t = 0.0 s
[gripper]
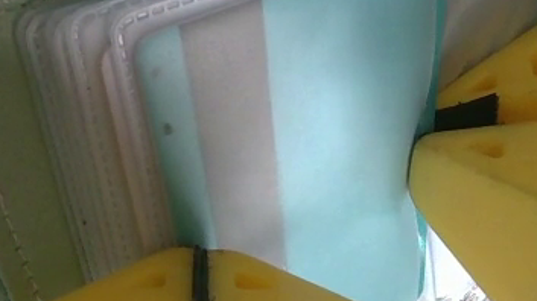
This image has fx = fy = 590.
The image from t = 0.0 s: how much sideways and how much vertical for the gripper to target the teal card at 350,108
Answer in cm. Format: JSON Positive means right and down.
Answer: {"right_cm": 2.5, "down_cm": -2.2}
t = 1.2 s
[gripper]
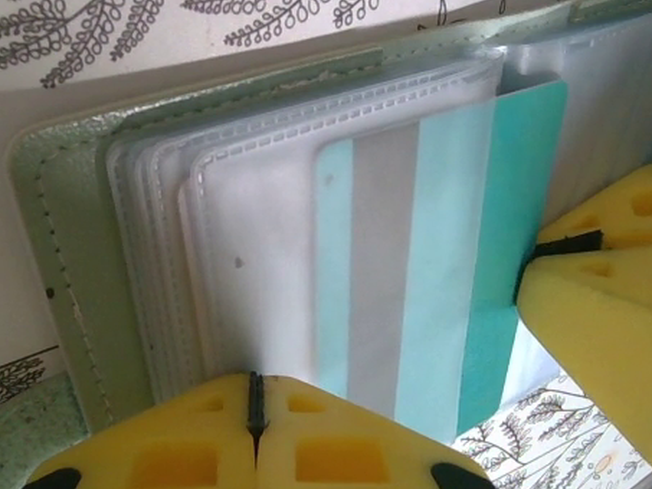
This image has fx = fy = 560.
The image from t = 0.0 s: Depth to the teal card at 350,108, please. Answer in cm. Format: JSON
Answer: {"answer_cm": 9.9}
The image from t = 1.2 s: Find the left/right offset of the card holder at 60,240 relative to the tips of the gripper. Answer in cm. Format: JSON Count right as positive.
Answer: {"right_cm": -2.7}
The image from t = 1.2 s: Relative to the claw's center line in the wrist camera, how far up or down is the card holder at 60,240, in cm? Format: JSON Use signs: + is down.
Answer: {"down_cm": -3.3}
